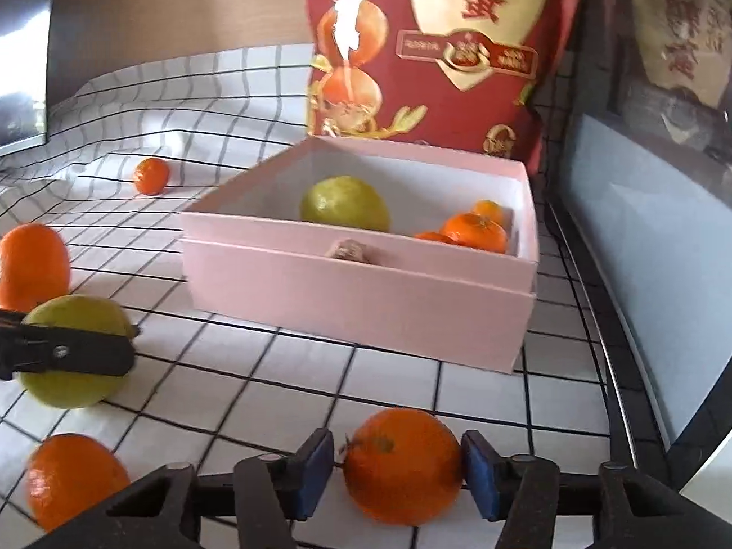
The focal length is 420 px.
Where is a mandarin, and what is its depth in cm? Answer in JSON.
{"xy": [402, 466], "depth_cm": 11.7}
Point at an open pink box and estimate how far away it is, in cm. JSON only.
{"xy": [357, 297], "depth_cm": 21.2}
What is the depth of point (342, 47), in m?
0.33
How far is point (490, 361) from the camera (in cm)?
21.7
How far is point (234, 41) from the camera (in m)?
0.41
